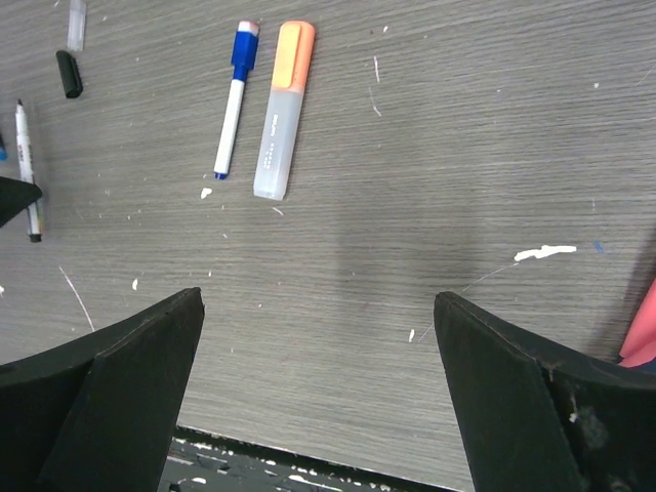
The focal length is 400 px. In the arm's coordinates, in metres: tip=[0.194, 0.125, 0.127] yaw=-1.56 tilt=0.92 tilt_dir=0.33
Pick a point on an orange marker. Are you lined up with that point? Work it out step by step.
Orange marker: at (294, 38)
Spot straight below the gripper: (390, 275)
Error right in the image ≈ -0.057 m
Error up in the image ≈ 0.153 m
Image right, in the arm's axes = (cos(yaw), sin(yaw)) = (cos(-1.56), sin(-1.56)) = (0.011, -1.000)
Image up, in the arm's axes = (-sin(yaw), cos(yaw)) = (1.000, 0.011)
Move = error right × image right + error up × image up = -0.057 × (0.011, -1.000) + 0.153 × (1.000, 0.011) = (0.152, 0.059) m
Target = tip + move = (0.194, 0.125) + (0.152, 0.059) = (0.346, 0.184) m
Length of the move = √(0.152² + 0.059²) = 0.163 m
Lined up (within 0.02 m)? 0.163 ≥ 0.02, so no
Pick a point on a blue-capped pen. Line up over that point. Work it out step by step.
Blue-capped pen: at (244, 48)
Spot straight below the gripper: (390, 275)
Error right in the image ≈ -0.098 m
Error up in the image ≈ 0.156 m
Image right, in the arm's axes = (cos(yaw), sin(yaw)) = (cos(-1.56), sin(-1.56)) = (0.011, -1.000)
Image up, in the arm's axes = (-sin(yaw), cos(yaw)) = (1.000, 0.011)
Move = error right × image right + error up × image up = -0.098 × (0.011, -1.000) + 0.156 × (1.000, 0.011) = (0.155, 0.100) m
Target = tip + move = (0.194, 0.125) + (0.155, 0.100) = (0.349, 0.225) m
Length of the move = √(0.155² + 0.100²) = 0.184 m
Already lined up (within 0.02 m)? 0.184 ≥ 0.02, so no
